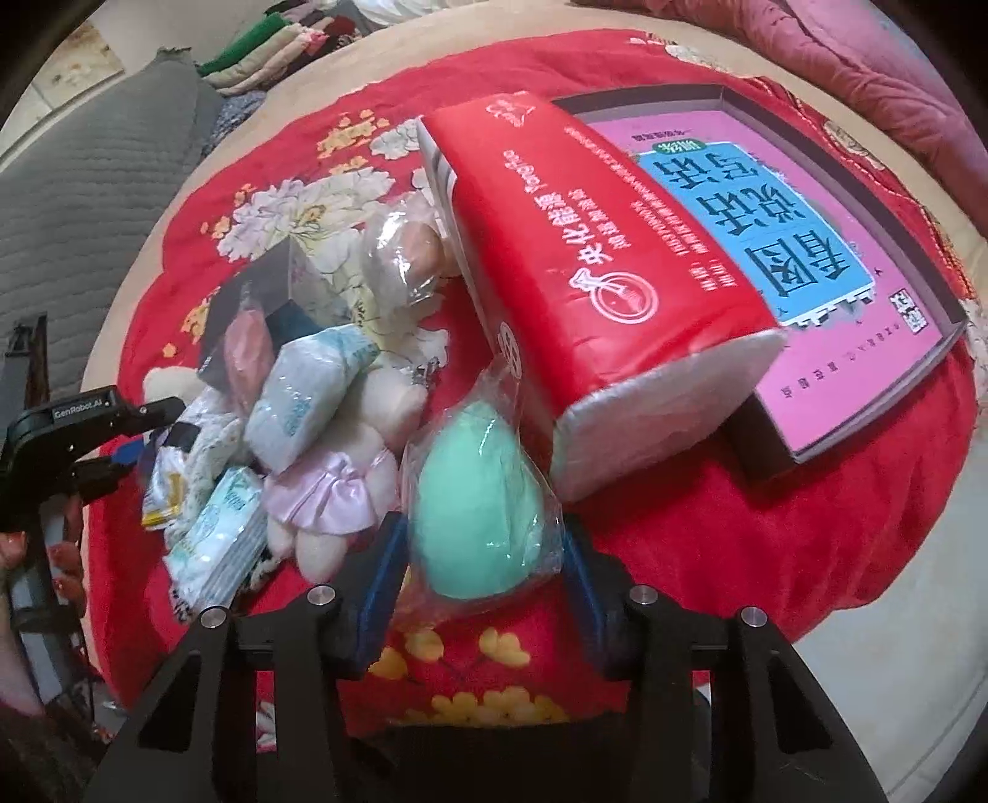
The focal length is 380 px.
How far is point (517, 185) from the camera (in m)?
0.105
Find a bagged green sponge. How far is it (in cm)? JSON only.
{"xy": [479, 501], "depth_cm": 10.2}
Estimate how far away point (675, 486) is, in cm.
13.8
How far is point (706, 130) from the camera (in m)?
0.212
